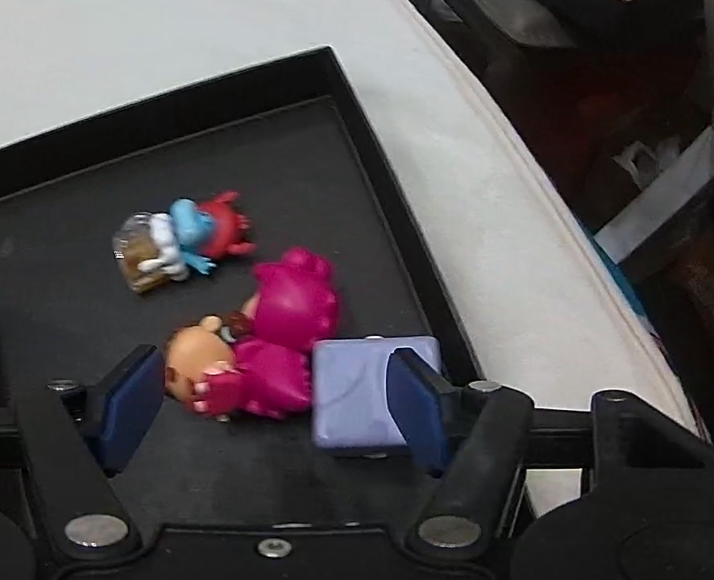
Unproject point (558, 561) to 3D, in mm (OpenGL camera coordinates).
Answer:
(21, -28, -56)

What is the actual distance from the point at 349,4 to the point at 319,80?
8.4 cm

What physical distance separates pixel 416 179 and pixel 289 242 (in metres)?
0.066

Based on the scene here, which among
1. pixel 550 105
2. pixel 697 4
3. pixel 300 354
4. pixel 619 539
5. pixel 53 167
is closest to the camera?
pixel 619 539

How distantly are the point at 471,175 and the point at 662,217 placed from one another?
1.175ft

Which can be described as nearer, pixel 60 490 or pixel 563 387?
pixel 60 490

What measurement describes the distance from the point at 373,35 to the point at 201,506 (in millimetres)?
264

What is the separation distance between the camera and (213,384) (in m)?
0.210

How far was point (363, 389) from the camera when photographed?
204 millimetres

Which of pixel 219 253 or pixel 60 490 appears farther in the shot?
pixel 219 253

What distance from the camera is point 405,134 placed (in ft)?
0.951

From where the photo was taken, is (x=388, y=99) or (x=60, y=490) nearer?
(x=60, y=490)

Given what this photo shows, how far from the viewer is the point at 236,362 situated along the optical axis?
224 mm

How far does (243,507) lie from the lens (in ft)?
0.742

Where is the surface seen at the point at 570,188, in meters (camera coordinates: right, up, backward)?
(0.239, 0.106, -0.635)

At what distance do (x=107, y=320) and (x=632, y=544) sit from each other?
24.5 centimetres

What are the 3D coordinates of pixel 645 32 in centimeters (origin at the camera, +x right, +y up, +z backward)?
(18.9, 15.5, -32.8)

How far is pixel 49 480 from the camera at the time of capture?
2.52 inches

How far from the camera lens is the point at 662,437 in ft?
0.265

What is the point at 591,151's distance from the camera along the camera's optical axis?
59.2 centimetres

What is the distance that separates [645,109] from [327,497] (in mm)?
552

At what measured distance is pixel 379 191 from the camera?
273 mm

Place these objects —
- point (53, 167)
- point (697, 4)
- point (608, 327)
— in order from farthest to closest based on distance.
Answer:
point (697, 4) > point (53, 167) > point (608, 327)
